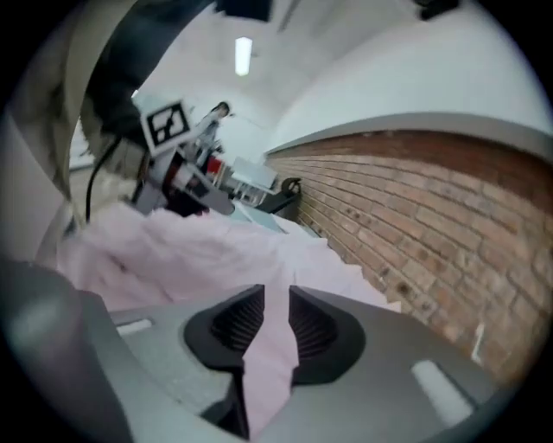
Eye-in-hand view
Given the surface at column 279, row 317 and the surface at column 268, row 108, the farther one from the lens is the surface at column 268, row 108.
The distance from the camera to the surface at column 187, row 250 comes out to 22.9 cm.
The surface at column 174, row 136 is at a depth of 12.0 cm.
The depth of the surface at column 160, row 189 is 14.3 cm.
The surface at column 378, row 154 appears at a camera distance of 51.8 cm.
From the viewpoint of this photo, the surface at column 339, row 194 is 69.9 cm away.
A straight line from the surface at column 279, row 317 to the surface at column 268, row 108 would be 436.2 cm long.
